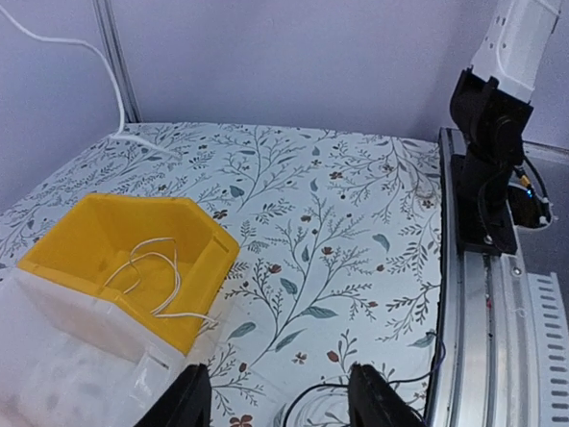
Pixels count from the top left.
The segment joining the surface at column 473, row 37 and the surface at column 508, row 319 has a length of 17.4 in.
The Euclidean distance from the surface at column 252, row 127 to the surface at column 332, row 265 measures 14.6 in.
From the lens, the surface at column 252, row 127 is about 23.5 in away.
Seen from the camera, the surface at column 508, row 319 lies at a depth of 9.1 in.
